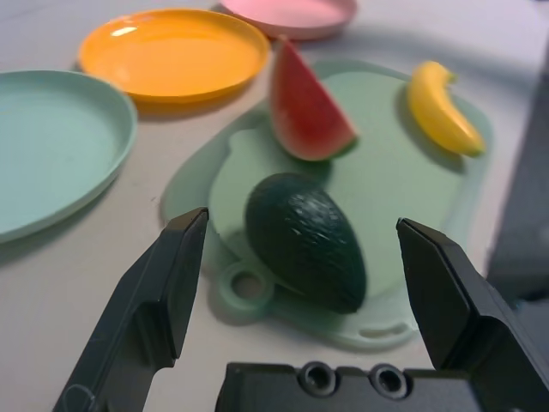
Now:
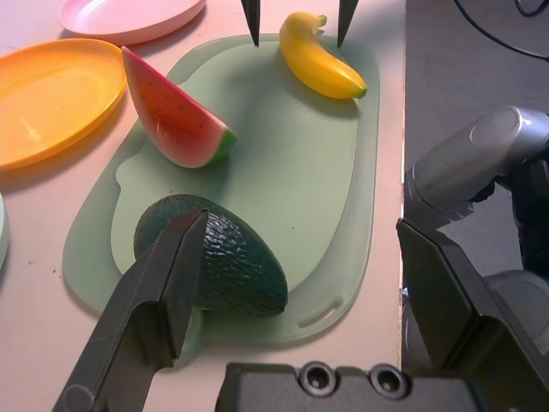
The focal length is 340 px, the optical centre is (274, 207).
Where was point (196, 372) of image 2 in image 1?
[254, 334]
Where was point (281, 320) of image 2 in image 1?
[347, 321]
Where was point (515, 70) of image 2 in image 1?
out of view
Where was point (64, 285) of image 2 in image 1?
[158, 214]
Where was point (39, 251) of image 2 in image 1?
[145, 178]
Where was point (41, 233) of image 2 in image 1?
[150, 163]
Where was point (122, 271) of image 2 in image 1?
[212, 223]
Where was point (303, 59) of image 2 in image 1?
[428, 104]
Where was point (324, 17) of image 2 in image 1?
[455, 76]
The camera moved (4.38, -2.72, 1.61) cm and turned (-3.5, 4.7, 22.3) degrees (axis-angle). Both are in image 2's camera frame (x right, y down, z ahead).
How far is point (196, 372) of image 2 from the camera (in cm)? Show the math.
Same point in image 1: (254, 334)
Lens distortion: small
Corrected for the turn = (254, 334) rotated by (3.5, -4.7, -22.3) degrees = (272, 315)
Parallax in x = 272 − 196 = 76 px
Pixels from centre = 272 − 274 = -2 px
Depth = (focal length × move right − pixels from centre × move ahead) ÷ parallax = (340 × 4.38 − (-2) × 1.61) ÷ 76 = (1489.2 − (-3.22)) ÷ 76 = 1492.42 ÷ 76 = 19.6 cm
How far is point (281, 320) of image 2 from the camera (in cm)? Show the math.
Same point in image 1: (347, 321)
Lens distortion: small
Corrected for the turn = (347, 321) rotated by (3.5, -4.7, -22.3) degrees = (350, 267)
Parallax in x = 350 − 281 = 69 px
Pixels from centre = 350 − 274 = 76 px
Depth = (focal length × move right − pixels from centre × move ahead) ÷ parallax = (340 × 4.38 − 76 × 1.61) ÷ 69 = (1489.2 − 122.36) ÷ 69 = 1366.84 ÷ 69 = 19.8 cm
